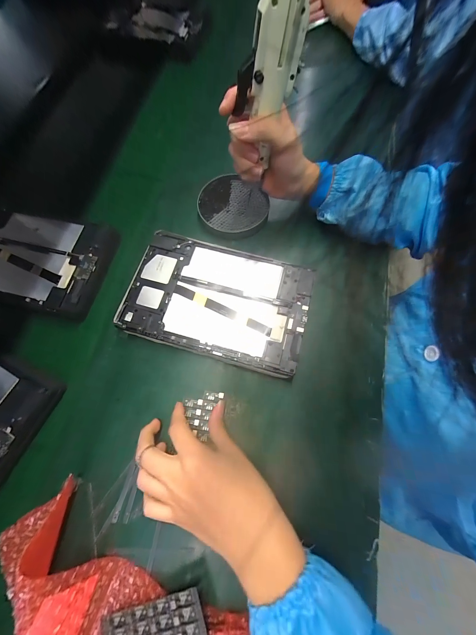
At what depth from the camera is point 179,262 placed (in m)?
0.35

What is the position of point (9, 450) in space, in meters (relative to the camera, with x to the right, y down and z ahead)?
(-0.267, 0.155, 0.283)

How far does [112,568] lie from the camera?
0.834ft

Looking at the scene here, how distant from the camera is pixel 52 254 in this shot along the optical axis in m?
0.37

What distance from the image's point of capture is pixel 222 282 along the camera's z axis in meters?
0.33

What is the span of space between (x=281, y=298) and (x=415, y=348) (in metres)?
0.19

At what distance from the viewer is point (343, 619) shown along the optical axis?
172mm

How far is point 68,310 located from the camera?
0.34 metres

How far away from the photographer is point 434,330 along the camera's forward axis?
1.018 ft

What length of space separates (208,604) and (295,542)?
13.8 cm

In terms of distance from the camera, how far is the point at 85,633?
0.782 ft

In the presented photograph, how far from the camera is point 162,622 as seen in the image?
0.23 metres

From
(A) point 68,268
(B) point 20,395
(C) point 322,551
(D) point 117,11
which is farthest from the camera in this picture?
(D) point 117,11

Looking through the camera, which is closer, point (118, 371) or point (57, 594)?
point (57, 594)

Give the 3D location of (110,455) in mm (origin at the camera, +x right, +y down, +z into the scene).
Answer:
(-154, 167, 293)

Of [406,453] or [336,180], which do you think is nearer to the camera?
[406,453]

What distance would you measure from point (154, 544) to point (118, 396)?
0.17 meters

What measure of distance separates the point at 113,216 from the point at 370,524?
60.2 cm

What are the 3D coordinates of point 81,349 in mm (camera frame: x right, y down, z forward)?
(-214, 44, 330)

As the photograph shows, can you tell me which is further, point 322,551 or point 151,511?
point 322,551

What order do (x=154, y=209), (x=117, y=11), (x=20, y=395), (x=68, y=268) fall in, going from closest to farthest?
(x=20, y=395), (x=68, y=268), (x=154, y=209), (x=117, y=11)

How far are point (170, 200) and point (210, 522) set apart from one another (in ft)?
1.49

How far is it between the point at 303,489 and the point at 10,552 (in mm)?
327
